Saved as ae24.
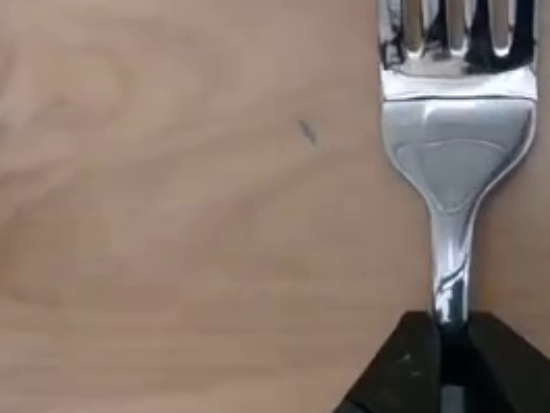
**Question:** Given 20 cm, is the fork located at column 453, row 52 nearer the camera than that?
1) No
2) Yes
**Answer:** 2

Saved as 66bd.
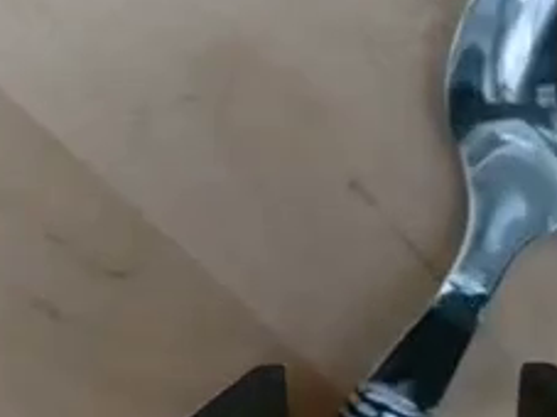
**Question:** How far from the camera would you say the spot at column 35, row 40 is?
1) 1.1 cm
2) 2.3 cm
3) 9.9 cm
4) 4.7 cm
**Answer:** 3

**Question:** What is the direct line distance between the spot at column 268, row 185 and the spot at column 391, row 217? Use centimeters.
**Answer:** 1.7 cm

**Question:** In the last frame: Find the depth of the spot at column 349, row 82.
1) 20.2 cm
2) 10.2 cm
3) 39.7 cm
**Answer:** 2

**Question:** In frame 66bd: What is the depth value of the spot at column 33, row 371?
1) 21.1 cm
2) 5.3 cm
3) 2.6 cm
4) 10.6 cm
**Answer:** 4

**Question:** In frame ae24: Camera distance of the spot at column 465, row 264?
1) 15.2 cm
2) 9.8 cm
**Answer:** 2

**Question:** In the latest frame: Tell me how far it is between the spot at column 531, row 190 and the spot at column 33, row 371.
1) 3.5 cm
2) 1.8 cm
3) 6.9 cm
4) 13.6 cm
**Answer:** 3

